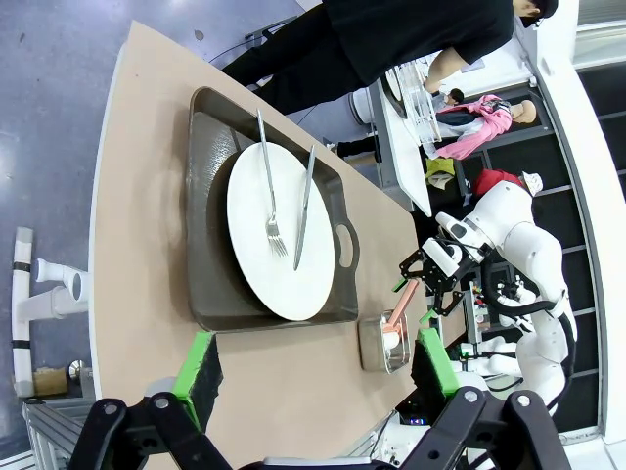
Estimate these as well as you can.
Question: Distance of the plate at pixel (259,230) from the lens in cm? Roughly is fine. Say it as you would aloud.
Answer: Forty-six centimetres

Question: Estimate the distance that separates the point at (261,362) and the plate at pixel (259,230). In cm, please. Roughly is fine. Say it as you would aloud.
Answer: Seventeen centimetres

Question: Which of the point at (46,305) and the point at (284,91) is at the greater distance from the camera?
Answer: The point at (284,91)

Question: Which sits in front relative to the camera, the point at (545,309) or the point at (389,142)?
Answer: The point at (545,309)

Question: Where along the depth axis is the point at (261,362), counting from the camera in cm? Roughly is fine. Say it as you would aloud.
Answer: Forty-three centimetres

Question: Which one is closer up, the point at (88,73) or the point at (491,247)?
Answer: The point at (491,247)

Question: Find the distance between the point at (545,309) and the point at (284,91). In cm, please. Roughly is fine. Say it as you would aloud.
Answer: One hundred eight centimetres

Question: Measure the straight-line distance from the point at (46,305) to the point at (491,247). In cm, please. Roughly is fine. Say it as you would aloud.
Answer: Eighty-nine centimetres

